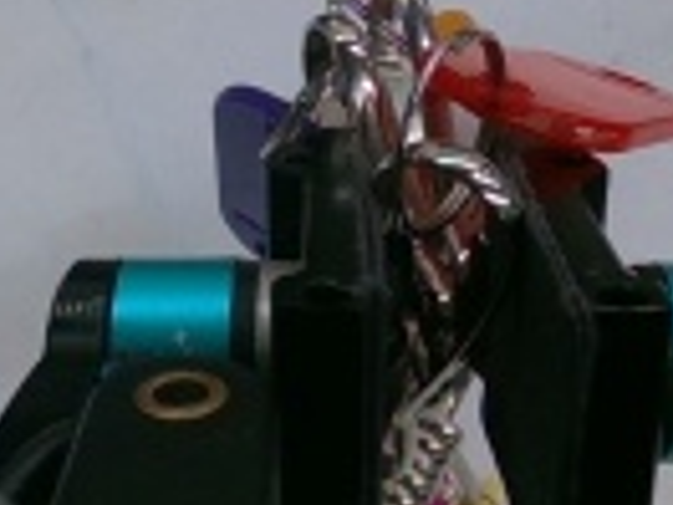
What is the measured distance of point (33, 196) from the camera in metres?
0.28

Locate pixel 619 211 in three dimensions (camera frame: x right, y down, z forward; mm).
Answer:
(72, -11, 283)

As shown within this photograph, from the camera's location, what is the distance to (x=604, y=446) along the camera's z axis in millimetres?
83

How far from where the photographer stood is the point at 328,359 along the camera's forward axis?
0.270 ft

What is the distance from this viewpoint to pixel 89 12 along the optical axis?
0.30 meters

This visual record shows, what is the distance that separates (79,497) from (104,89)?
0.24 m

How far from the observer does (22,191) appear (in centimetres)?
27.7

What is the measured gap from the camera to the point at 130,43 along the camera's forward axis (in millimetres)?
295

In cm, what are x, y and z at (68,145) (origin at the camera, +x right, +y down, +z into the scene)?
(-6.9, -2.8, 28.2)

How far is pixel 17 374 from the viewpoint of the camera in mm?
259

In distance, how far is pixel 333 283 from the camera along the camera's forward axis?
8.3 centimetres

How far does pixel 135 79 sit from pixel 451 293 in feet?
0.65

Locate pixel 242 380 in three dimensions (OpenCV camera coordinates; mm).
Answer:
(-6, 8, 73)

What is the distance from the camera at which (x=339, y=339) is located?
8.2 centimetres

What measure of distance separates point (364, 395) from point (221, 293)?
1.3 centimetres
